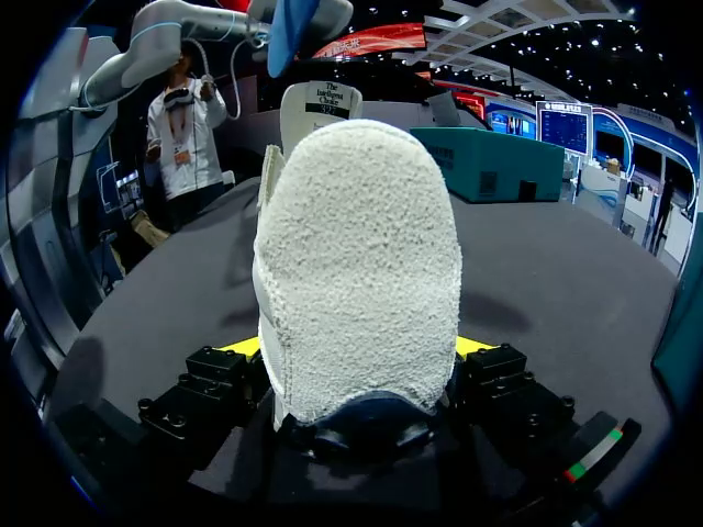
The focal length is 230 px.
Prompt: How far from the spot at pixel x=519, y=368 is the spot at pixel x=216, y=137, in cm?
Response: My estimate is 295.7 cm.

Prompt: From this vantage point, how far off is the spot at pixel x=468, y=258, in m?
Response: Close to 0.230 m.

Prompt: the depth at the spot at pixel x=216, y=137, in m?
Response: 2.103 m from the camera.

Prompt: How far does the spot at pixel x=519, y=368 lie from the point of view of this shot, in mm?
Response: I'd estimate 62 mm.

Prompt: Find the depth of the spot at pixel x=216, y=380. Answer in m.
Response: Roughly 0.061 m.

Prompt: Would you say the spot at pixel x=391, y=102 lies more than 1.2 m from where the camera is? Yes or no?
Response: Yes

